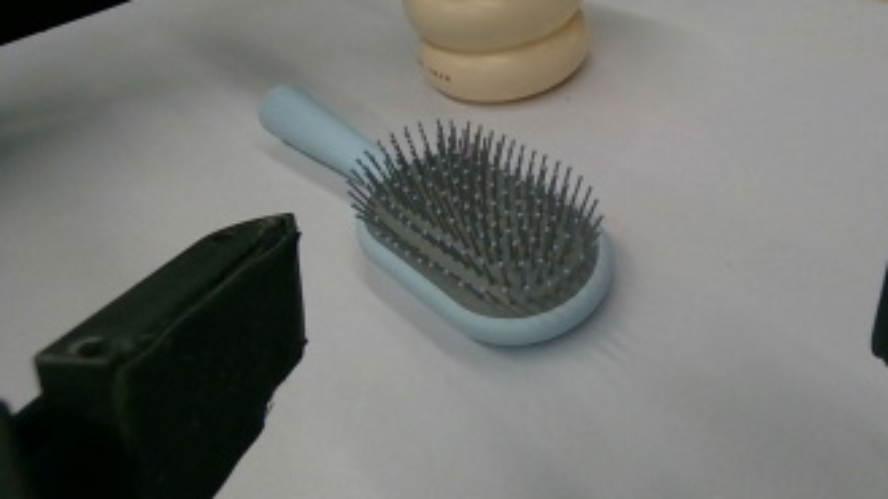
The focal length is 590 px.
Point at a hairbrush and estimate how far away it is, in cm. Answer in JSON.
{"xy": [479, 219], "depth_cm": 21.7}
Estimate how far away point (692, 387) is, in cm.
18.9
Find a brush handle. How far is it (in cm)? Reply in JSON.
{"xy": [295, 117], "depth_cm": 30.2}
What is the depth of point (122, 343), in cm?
5.6
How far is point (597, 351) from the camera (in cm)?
20.3
